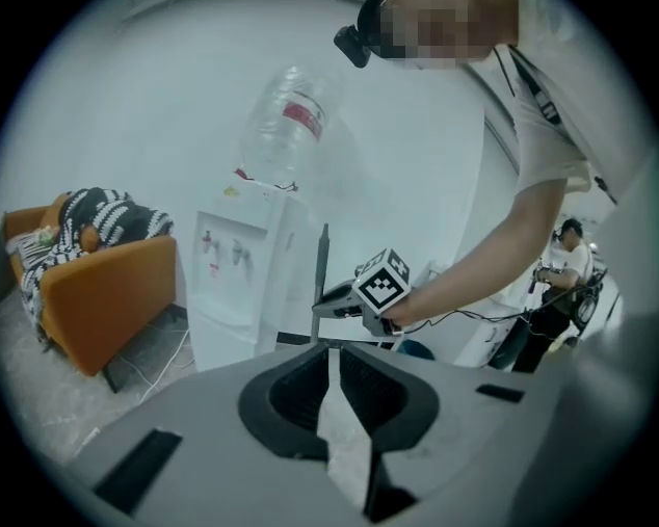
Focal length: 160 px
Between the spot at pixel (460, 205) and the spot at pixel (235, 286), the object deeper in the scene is the spot at pixel (460, 205).
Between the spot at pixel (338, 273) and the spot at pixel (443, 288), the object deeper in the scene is the spot at pixel (338, 273).
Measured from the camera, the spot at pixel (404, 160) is 77.0 cm away.
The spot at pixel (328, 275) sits 88.7 cm from the camera.
